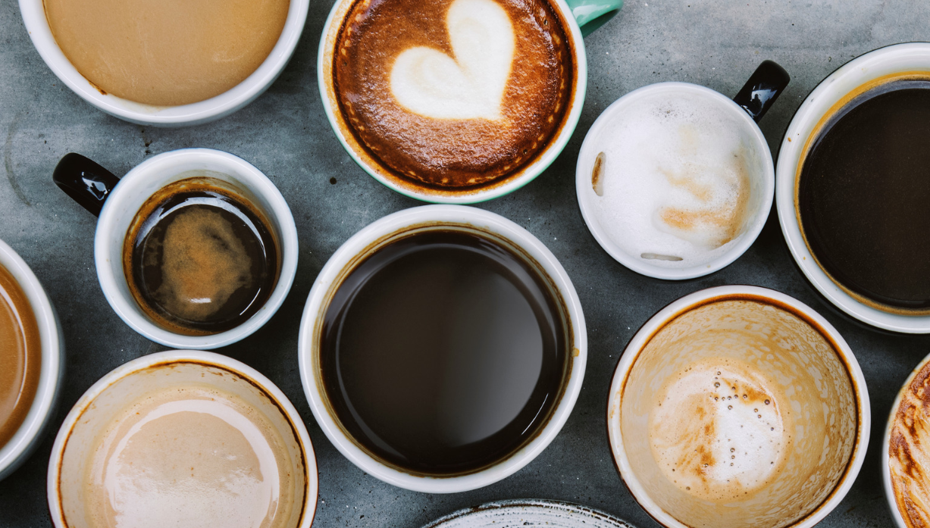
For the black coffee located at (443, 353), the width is eighty-six millimetres.
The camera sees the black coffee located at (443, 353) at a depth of two hundred thirty-two millimetres.
